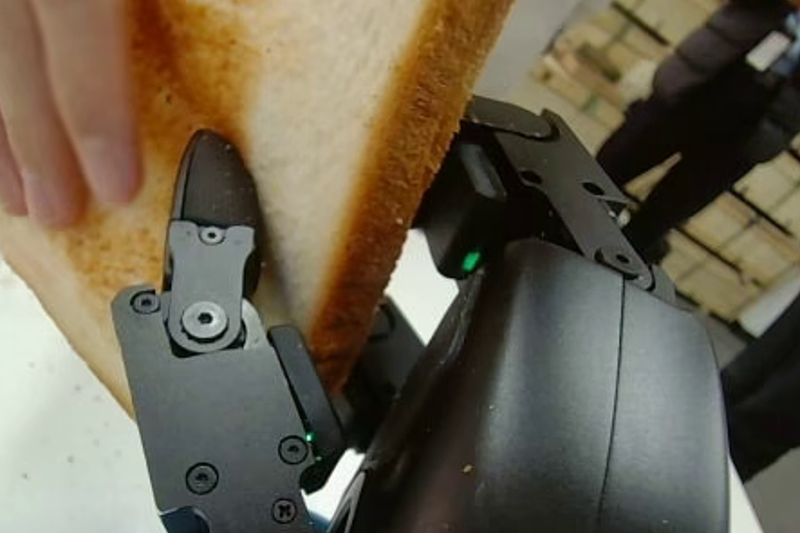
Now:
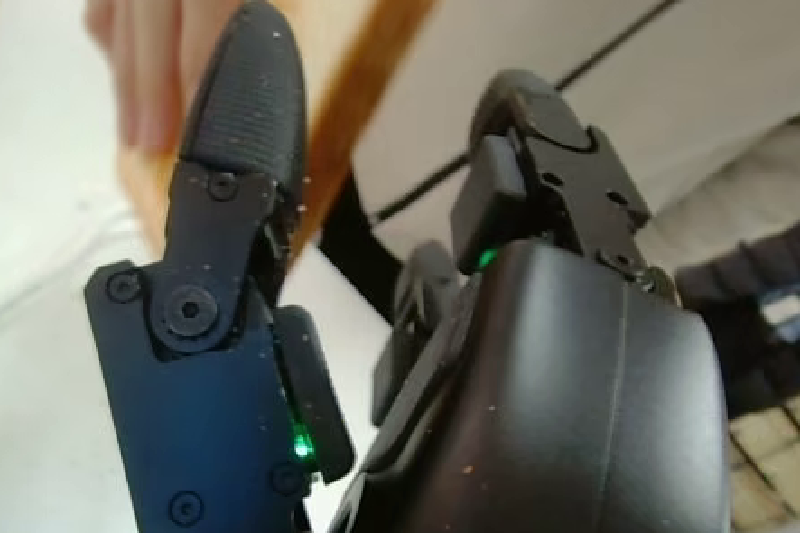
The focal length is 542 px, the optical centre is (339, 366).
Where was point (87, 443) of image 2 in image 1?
[80, 435]
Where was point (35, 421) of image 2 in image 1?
[15, 433]
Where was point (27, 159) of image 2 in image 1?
out of view
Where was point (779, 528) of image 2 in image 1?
out of view
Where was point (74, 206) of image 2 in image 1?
out of view
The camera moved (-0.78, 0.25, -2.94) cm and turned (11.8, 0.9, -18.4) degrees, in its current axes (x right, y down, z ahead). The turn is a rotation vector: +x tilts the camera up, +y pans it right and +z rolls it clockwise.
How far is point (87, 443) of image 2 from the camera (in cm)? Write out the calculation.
Same point in image 1: (80, 435)
Lens distortion: small
With the camera's turn undone = (80, 435) rotated by (-11.8, -0.9, 18.4) degrees = (34, 460)
Parallax in x = 34 − 87 = -53 px
Pixels from centre = 34 − 339 = -305 px
Depth = (focal length × move right − pixels from centre × move ahead) ÷ parallax = (542 × (-0.78) − (-305) × (-2.94)) ÷ (-53) = (-422.76 − 896.7) ÷ (-53) = -1319.46 ÷ (-53) = 24.9 cm
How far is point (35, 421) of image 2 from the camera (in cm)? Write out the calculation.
Same point in image 1: (15, 433)
Lens distortion: small
With the camera's turn undone = (15, 433) rotated by (-11.8, -0.9, 18.4) degrees = (-29, 436)
Parallax in x = -29 − 35 = -64 px
Pixels from centre = -29 − 339 = -368 px
Depth = (focal length × move right − pixels from centre × move ahead) ÷ parallax = (542 × (-0.78) − (-368) × (-2.94)) ÷ (-64) = (-422.76 − 1081.92) ÷ (-64) = -1504.68 ÷ (-64) = 23.5 cm
